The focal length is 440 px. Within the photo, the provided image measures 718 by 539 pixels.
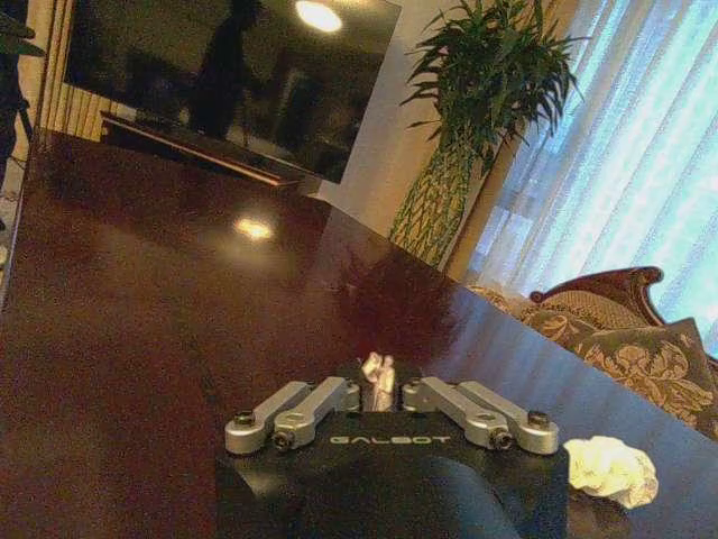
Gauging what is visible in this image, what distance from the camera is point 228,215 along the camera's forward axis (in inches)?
19.03

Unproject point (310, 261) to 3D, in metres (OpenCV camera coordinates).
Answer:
(-0.044, -0.012, 0.428)

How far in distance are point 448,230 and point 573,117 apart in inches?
39.55

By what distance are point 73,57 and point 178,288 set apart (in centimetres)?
250.9

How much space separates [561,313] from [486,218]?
1272 mm

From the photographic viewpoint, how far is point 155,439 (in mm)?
182

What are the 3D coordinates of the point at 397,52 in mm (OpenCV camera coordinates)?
(243, -1258, 2477)

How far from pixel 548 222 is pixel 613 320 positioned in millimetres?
1116

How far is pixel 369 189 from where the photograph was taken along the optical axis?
2.803 metres

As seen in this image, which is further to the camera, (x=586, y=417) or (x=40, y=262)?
(x=586, y=417)

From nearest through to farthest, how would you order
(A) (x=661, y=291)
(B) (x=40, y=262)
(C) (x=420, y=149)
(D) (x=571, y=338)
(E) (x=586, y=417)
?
(B) (x=40, y=262)
(E) (x=586, y=417)
(D) (x=571, y=338)
(A) (x=661, y=291)
(C) (x=420, y=149)

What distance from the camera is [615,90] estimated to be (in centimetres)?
217.0

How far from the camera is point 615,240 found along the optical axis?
2090 mm

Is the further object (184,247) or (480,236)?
(480,236)

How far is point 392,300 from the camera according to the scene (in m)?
0.402

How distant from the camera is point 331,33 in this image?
7.057 feet

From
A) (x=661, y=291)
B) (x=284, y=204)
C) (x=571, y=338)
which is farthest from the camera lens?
(x=661, y=291)

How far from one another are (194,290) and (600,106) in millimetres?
2516

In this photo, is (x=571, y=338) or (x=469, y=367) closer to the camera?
(x=469, y=367)

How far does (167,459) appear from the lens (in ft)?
0.575

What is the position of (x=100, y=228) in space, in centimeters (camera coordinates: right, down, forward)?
(-19.0, -3.4, 32.4)

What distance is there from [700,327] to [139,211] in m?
2.176

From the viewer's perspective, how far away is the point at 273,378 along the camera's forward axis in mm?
219
